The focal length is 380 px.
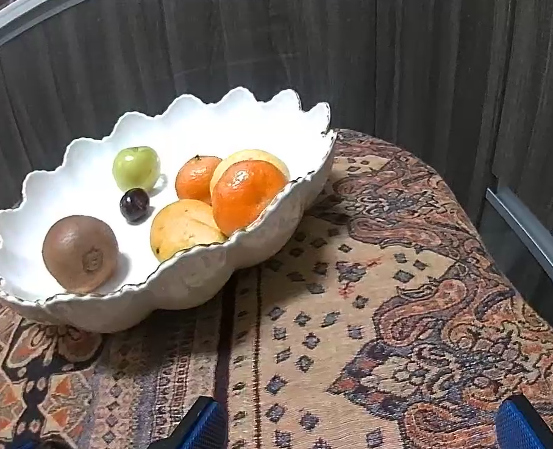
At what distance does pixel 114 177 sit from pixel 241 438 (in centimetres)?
26.5

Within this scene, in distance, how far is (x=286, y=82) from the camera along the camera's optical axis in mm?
715

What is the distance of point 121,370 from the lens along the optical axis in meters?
0.195

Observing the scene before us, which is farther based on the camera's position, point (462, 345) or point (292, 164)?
point (292, 164)

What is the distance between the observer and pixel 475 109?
1.325ft

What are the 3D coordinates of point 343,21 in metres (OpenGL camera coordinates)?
(0.104, 0.397, -0.643)

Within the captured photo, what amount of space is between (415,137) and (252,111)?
0.403 m

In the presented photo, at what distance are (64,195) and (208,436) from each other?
31.0cm

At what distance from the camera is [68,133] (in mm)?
736

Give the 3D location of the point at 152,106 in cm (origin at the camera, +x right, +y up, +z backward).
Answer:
(-26.2, 24.7, -72.8)

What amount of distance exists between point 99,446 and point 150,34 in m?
0.703

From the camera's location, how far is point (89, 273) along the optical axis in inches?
8.86

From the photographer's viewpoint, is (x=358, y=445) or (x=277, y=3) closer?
(x=358, y=445)

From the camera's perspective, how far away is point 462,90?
432 millimetres

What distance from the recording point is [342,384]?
16.2cm

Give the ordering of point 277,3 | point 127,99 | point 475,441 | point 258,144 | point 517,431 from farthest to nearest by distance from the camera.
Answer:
point 127,99 → point 277,3 → point 258,144 → point 475,441 → point 517,431

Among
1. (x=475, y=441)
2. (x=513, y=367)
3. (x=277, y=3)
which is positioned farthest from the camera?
(x=277, y=3)

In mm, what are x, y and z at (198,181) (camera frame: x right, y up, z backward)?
(-60, 34, -286)

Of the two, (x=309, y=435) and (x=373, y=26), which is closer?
(x=309, y=435)

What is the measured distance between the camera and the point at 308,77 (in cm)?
70.9

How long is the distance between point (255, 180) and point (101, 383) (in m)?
0.142

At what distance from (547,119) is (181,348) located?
0.354 m

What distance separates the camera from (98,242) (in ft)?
0.752
